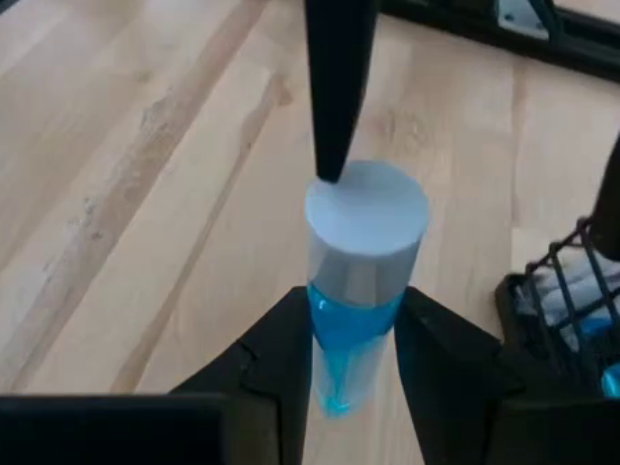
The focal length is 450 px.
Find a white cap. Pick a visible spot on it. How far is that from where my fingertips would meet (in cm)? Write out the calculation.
Where the fingertips would meet: pixel (350, 303), depth ≈ 10.9 cm
White cap: pixel (365, 211), depth ≈ 7.7 cm
Forward = object depth - fingertip depth = 7.7 - 10.9 = -3.2 cm
Right of the fingertips ≈ -0.1 cm
Down from the fingertips ≈ -2.1 cm
Straight-line distance = sqrt(forward^2 + right^2 + down^2) = sqrt((-3.2)^2 + (-0.1)^2 + (-2.1)^2) = 3.8 cm
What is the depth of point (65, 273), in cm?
24.1
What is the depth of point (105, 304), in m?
0.23
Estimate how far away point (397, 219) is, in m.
0.08
